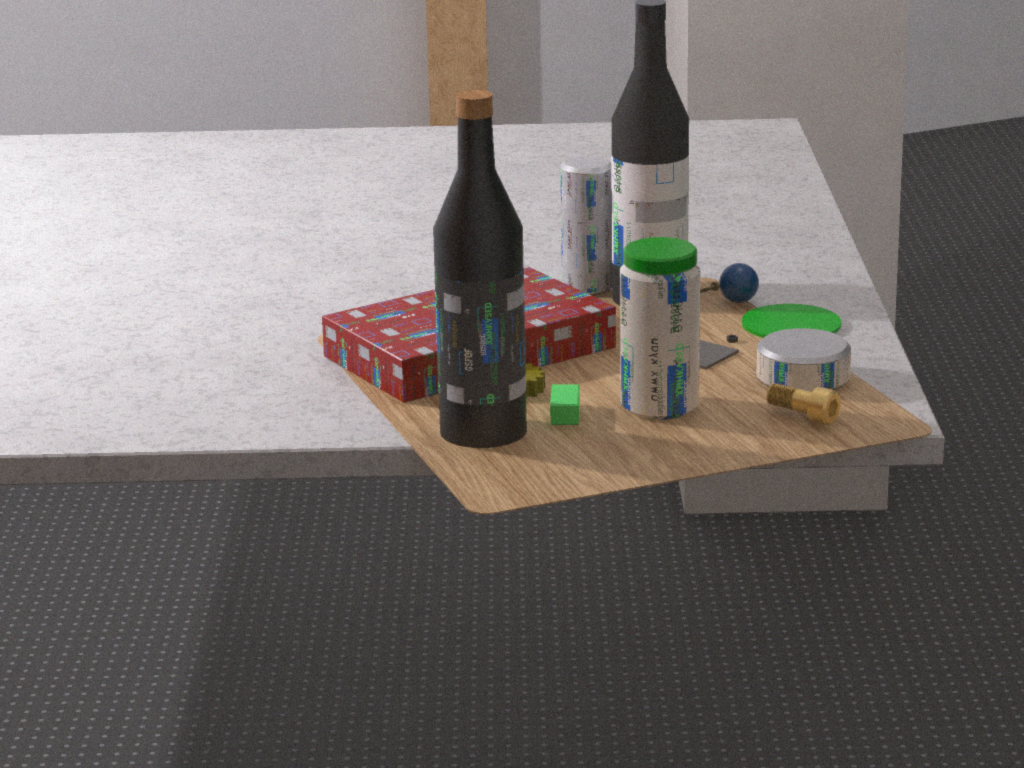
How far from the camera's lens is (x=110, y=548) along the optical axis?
3.458 m

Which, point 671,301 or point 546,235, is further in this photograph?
point 546,235

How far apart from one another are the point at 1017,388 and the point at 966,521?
0.557m

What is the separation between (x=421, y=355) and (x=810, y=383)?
35.0 cm

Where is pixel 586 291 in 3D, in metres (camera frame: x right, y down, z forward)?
(0.075, -0.093, 2.356)

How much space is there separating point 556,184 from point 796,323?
0.548 meters

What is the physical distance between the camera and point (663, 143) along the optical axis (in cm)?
225.6

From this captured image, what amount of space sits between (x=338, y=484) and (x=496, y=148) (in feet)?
3.055

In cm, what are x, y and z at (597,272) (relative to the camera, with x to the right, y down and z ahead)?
(8.6, -11.2, 235.0)

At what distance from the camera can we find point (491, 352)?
6.476 feet

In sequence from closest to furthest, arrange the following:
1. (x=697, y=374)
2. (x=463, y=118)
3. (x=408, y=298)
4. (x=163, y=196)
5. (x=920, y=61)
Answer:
(x=463, y=118)
(x=697, y=374)
(x=408, y=298)
(x=163, y=196)
(x=920, y=61)

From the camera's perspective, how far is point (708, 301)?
7.677 ft

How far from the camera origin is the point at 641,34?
224.3cm

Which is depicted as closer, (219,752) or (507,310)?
(507,310)

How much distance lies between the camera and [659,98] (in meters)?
2.251

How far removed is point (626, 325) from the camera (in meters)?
2.035

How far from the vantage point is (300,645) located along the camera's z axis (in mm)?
3162
